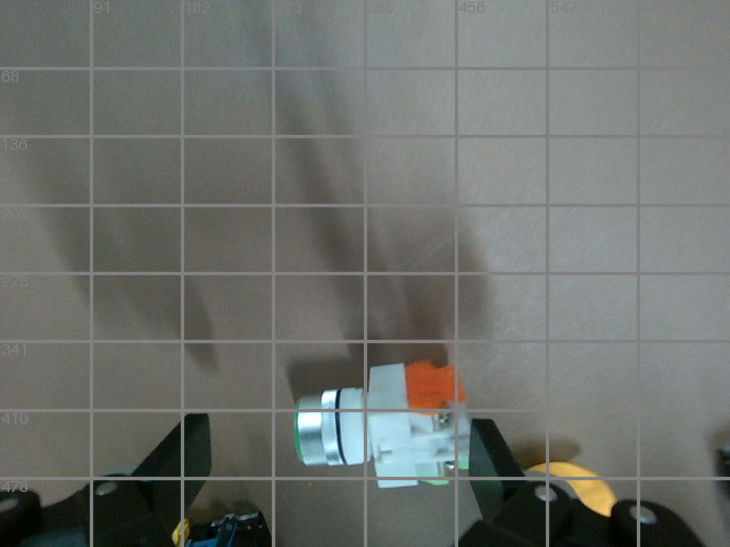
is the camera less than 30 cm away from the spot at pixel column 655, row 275 yep
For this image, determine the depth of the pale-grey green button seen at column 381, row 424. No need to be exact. Roughly 15 cm from the viewpoint.
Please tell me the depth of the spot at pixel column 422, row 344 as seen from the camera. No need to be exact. 18 cm, roughly.
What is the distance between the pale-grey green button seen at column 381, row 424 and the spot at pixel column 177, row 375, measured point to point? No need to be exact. Estimated: 9 cm.
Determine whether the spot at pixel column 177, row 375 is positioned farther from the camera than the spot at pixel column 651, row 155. yep
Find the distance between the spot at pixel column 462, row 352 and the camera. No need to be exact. 18 cm.
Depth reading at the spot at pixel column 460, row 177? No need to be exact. 16 cm.
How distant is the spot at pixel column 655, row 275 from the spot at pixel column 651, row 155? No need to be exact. Just about 4 cm.
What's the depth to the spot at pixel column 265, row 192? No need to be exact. It's about 16 cm away.
